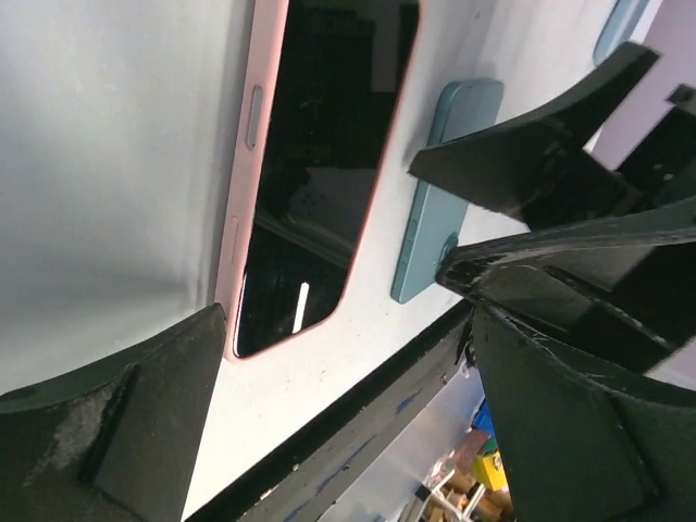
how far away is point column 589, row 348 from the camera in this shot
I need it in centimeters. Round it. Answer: The depth is 16 centimeters.
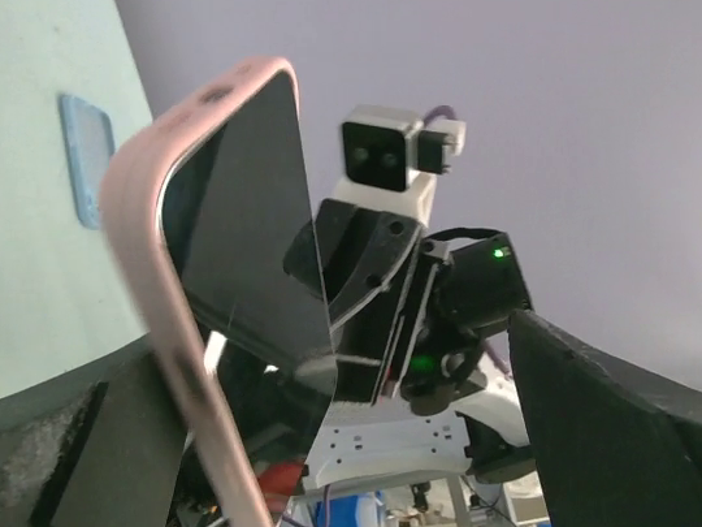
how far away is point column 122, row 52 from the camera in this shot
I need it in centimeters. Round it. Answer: The depth is 71 centimeters.
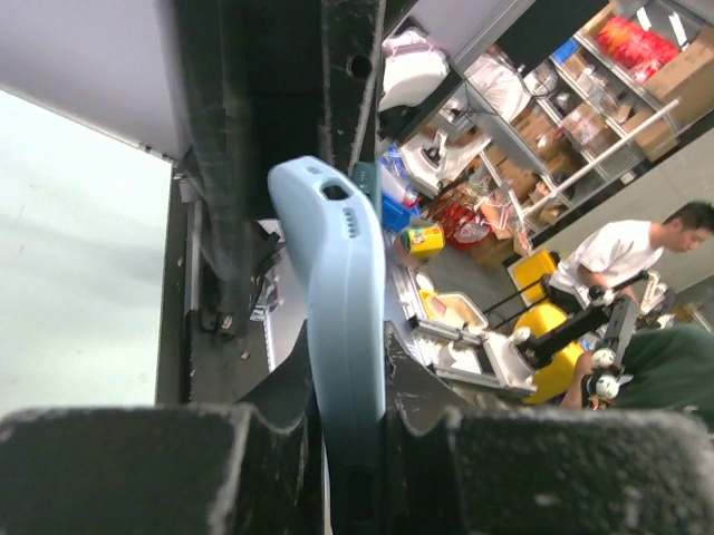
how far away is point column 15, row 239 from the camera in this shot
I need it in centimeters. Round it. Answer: The depth is 50 centimeters.
